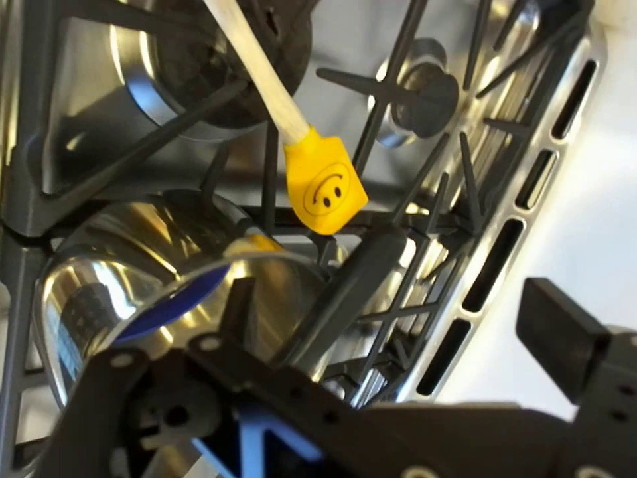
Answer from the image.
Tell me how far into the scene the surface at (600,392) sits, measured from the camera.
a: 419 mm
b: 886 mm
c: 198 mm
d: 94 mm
d
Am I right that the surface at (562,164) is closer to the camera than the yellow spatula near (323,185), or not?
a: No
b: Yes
a
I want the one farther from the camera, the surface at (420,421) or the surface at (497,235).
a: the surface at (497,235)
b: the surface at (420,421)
a
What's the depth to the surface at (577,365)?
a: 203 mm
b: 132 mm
b
